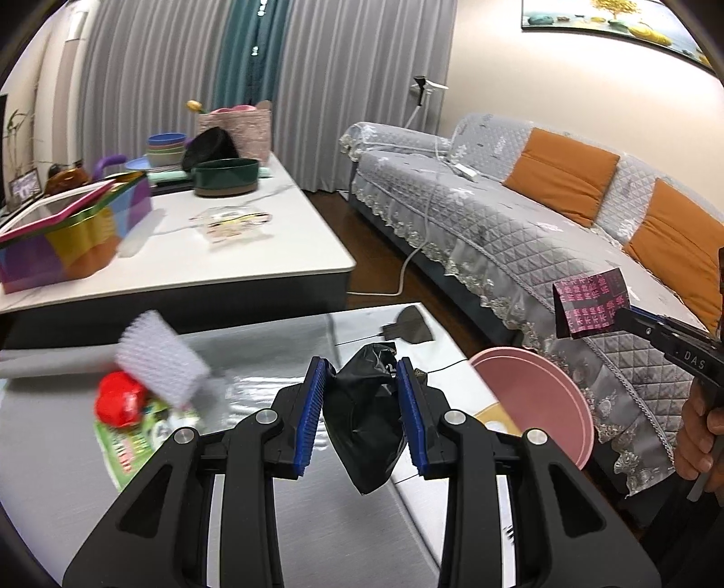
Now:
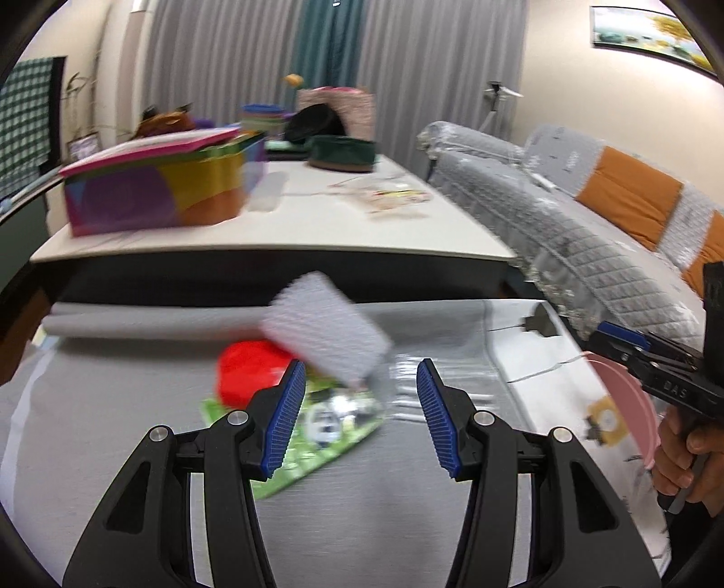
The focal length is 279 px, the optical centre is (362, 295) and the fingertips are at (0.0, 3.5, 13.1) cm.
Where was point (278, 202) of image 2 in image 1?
[143, 244]
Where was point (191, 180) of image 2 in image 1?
[68, 242]
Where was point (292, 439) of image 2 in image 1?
[142, 451]
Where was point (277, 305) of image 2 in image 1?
[122, 342]
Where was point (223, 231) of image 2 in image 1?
[94, 282]
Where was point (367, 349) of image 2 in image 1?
[181, 375]
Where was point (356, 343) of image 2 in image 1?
[173, 371]
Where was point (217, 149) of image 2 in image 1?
[82, 213]
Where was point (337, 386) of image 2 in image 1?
[171, 407]
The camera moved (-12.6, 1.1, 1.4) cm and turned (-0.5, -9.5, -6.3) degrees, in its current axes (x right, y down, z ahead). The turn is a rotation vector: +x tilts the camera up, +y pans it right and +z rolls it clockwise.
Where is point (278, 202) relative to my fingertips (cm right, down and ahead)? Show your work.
In image 1: (143, 244)
Lens distortion: too large to triangulate
Depth ≈ 29.4 cm
Right of the camera ≈ -9.5 cm
Down from the camera ≈ -10.5 cm
Offset = (right, down, depth) - fingertips = (-9.5, -10.5, 29.4) - (0.0, 3.5, 13.1) = (-9.5, -14.0, 16.3) cm
Between the fingers? no
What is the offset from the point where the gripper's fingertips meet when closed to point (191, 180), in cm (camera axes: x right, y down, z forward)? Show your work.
In image 1: (68, 242)
Lens distortion: too large to triangulate
Depth ≈ 20.0 cm
Right of the camera ≈ -15.3 cm
Down from the camera ≈ -10.2 cm
Offset = (right, down, depth) - fingertips = (-15.3, -10.2, 20.0) - (0.0, 3.5, 13.1) = (-15.3, -13.7, 6.9) cm
Between the fingers? no
